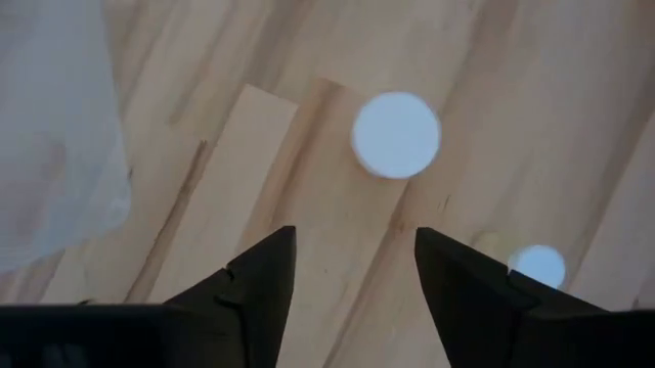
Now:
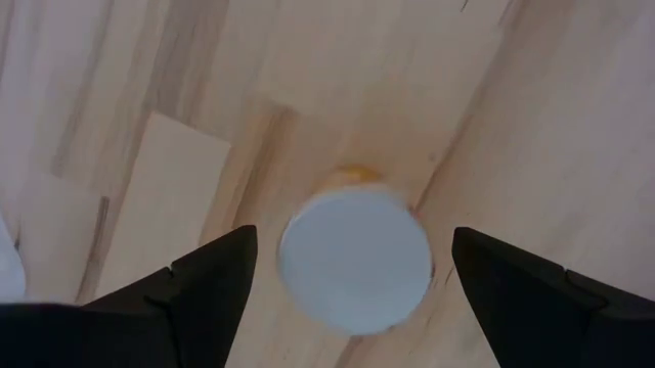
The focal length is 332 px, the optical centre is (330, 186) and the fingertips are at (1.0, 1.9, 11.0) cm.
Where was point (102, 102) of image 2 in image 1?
[213, 76]
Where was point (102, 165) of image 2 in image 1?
[205, 118]
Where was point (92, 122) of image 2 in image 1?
[204, 89]
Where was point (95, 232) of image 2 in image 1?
[190, 168]
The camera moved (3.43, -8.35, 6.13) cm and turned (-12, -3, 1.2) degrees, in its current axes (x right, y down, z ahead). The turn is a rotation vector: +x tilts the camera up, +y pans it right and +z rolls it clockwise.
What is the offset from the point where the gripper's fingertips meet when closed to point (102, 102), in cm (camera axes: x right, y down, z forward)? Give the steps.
In image 1: (213, 76)
Lens distortion: small
With the camera's turn undone = (213, 76) rotated by (12, 3, -1.2) degrees = (219, -3)
Parallax in x = 219 − 102 = 117 px
Pixels from centre = 219 − 330 = -111 px
Depth = (focal length × move right − pixels from centre × move ahead) ÷ parallax = (332 × 3.43 − (-111) × 6.13) ÷ 117 = (1138.76 − (-680.43)) ÷ 117 = 1819.19 ÷ 117 = 15.5 cm
Right of the camera = (x − centre x) × depth ÷ focal length = (102 − 330) × 15.5 ÷ 332 = -10.6 cm
Down from the camera = (y − centre y) × depth ÷ focal length = (102 − 186) × 15.5 ÷ 332 = -3.9 cm
Offset = (right, down, depth) − fingertips = (-10.6, -3.9, 15.5) − (1.0, 1.9, 11.0) = (-11.6, -5.8, 4.5) cm
Between the fingers? no
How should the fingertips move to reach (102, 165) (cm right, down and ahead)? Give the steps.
In image 1: (205, 118)
Lens distortion: small
With the camera's turn undone = (205, 118) rotated by (12, 3, -1.2) degrees = (215, 46)
Parallax in y = 46 − 165 = -119 px
Pixels from centre = 46 − 186 = -140 px
Depth = (focal length × move down − pixels from centre × move ahead) ÷ parallax = (332 × (-8.35) − (-140) × 6.13) ÷ (-119) = (-2772.2 − (-858.2)) ÷ (-119) = -1914 ÷ (-119) = 16.1 cm
Right of the camera = (x − centre x) × depth ÷ focal length = (102 − 330) × 16.1 ÷ 332 = -11.1 cm
Down from the camera = (y − centre y) × depth ÷ focal length = (165 − 186) × 16.1 ÷ 332 = -1.0 cm
Offset = (right, down, depth) − fingertips = (-11.1, -1.0, 16.1) − (1.0, 1.9, 11.0) = (-12.1, -2.9, 5.1) cm
Between the fingers? no
